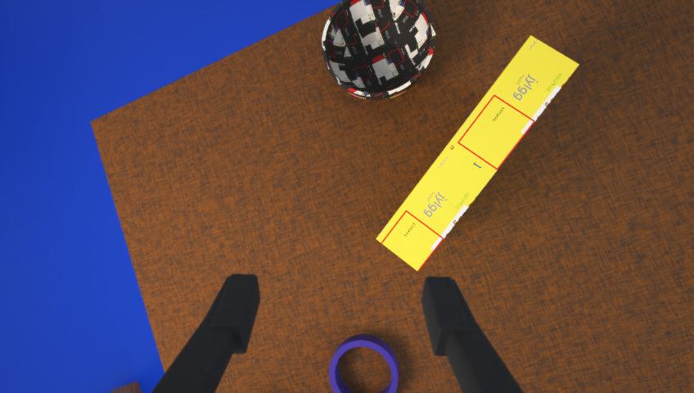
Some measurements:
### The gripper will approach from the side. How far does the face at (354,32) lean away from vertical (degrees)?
39

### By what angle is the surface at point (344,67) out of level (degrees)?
51

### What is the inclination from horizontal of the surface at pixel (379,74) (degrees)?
0

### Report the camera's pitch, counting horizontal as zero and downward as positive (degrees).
80

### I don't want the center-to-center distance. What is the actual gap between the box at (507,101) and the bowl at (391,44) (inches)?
3.1

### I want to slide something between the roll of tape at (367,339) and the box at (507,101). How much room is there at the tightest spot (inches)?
5.1

